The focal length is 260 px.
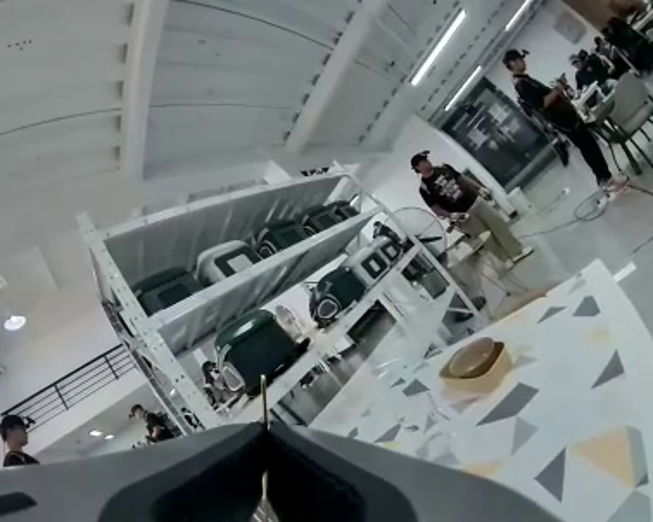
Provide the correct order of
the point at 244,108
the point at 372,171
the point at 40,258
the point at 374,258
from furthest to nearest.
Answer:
the point at 372,171 > the point at 40,258 > the point at 244,108 > the point at 374,258

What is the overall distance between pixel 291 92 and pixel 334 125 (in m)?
1.188

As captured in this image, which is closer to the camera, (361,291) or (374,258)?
(361,291)

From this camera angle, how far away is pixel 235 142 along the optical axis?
2461 mm

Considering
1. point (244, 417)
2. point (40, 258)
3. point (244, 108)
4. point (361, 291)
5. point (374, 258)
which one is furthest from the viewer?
point (40, 258)

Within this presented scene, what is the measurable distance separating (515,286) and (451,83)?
4.498 meters

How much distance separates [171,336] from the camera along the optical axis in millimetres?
911

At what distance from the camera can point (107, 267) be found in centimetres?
71.3

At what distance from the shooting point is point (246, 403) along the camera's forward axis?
735 mm

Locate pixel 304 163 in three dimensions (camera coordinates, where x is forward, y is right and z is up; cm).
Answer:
(315.0, -23.8, 119.9)

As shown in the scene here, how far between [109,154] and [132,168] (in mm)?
219

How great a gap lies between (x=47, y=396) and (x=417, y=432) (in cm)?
761.4

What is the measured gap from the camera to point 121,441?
4.064 m

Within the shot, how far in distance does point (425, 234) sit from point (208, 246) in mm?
2460

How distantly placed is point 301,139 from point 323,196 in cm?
116.7

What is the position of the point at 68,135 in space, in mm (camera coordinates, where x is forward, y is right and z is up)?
(1104, -1572, 881)

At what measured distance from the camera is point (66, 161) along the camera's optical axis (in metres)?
1.201

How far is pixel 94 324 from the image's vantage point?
15.023 ft

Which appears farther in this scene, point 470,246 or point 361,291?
point 470,246

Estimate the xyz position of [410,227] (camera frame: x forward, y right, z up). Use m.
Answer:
(3.070, 0.975, 0.397)

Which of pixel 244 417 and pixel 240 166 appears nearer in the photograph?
pixel 244 417

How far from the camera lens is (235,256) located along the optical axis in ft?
3.909

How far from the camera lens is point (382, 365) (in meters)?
1.546
